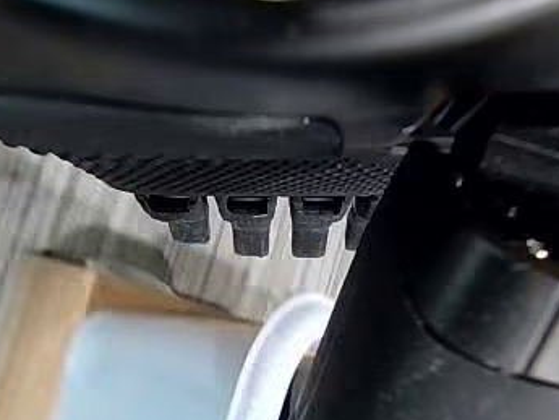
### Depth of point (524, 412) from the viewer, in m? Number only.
0.076

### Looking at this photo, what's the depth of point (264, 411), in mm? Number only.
323

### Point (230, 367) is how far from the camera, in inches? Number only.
15.1

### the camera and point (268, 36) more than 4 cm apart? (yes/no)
Yes

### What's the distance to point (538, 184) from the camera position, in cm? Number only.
7.1

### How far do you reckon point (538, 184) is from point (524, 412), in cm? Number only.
3.7

